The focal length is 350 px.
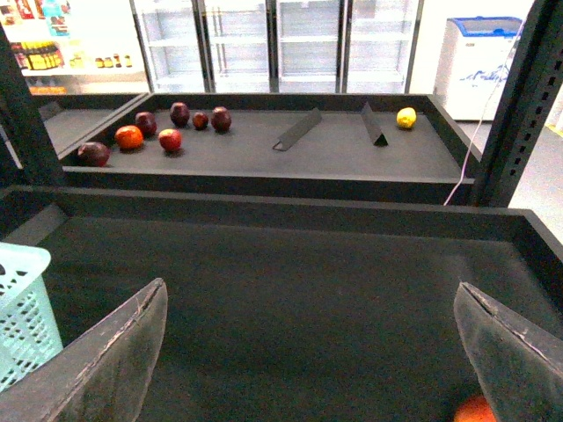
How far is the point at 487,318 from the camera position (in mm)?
85

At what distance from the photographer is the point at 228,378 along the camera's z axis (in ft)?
1.64

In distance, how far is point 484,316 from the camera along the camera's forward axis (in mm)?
86

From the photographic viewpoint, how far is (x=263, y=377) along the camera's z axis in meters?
0.50

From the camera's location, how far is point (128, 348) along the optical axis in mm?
77

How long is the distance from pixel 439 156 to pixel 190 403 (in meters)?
0.99

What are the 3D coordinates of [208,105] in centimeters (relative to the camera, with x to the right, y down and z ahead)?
(-32.4, -48.8, 155.8)

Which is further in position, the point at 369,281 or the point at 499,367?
the point at 369,281

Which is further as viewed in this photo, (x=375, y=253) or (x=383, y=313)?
(x=375, y=253)

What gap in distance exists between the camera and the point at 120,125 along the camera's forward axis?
1.30 m

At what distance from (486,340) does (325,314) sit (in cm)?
53.0

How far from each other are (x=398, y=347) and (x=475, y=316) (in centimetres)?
49.9

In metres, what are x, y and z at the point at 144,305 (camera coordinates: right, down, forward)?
(-0.033, 0.022, 0.084)

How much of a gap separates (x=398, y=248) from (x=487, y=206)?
23.1 cm

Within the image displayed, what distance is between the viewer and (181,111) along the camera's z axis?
1.38 metres

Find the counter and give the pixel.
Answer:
(290,255)

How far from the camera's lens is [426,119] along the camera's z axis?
141.9 centimetres

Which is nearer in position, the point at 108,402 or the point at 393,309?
the point at 108,402
